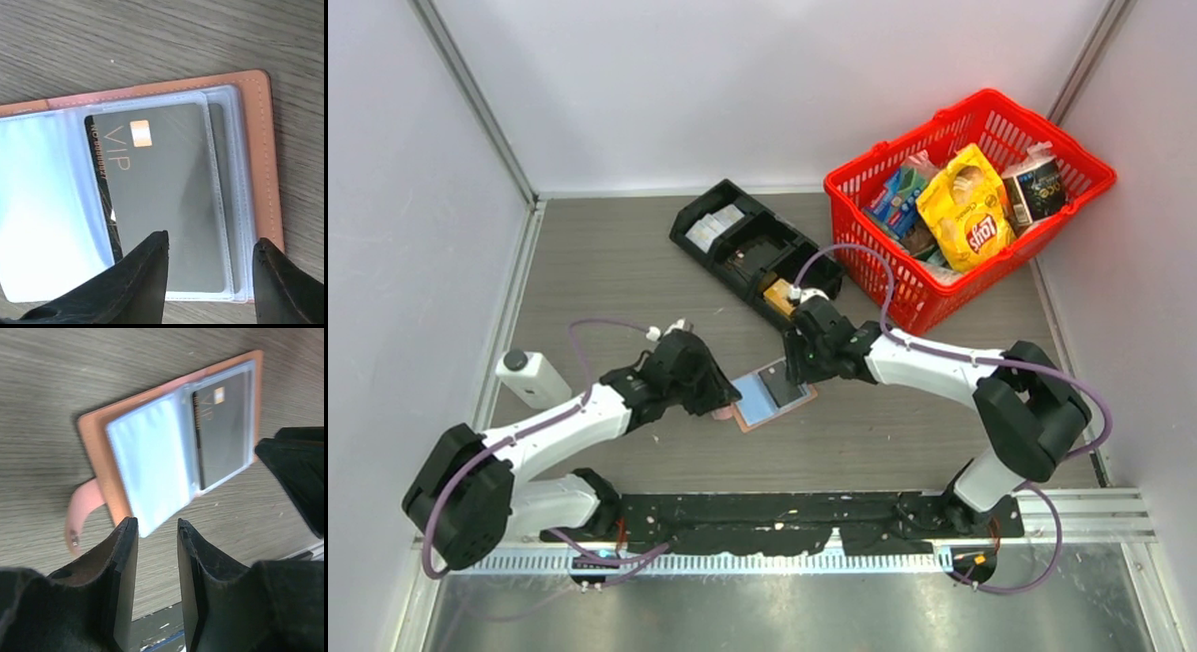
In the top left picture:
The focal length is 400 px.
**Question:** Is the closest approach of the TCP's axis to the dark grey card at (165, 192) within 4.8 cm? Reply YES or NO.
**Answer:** YES

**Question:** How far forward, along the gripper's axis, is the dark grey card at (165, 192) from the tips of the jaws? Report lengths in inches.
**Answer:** 1.2 in from the fingertips.

